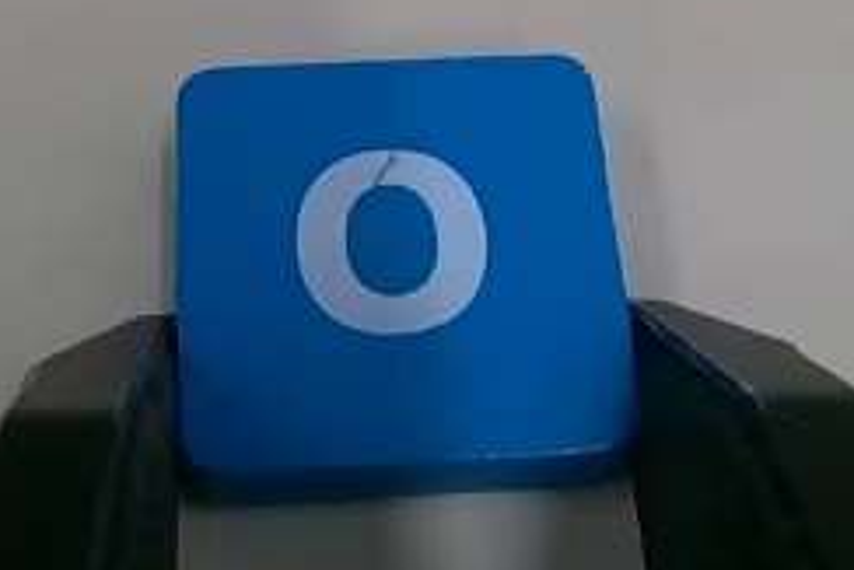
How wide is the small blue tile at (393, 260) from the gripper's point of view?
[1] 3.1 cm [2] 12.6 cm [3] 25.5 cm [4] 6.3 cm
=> 1
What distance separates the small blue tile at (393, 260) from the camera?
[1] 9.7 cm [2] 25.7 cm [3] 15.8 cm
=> 1
